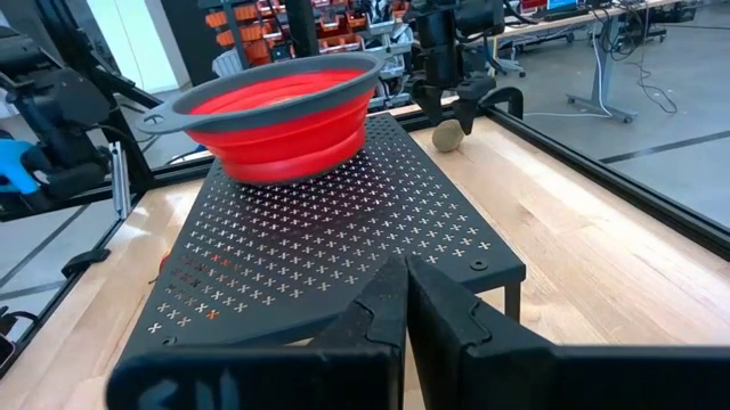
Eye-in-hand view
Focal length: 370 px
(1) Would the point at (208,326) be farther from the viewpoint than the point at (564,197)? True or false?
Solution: False.
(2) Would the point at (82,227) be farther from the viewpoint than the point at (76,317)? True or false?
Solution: True.
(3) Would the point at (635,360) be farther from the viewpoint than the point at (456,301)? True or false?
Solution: False.
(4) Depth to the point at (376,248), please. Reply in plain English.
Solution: Looking through the camera, the point at (376,248) is about 229 mm away.
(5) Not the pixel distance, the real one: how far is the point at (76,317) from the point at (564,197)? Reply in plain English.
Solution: The Euclidean distance from the point at (76,317) to the point at (564,197) measures 621 mm.
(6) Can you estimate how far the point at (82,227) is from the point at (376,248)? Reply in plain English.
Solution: A string stretched from the point at (376,248) to the point at (82,227) would measure 3138 mm.
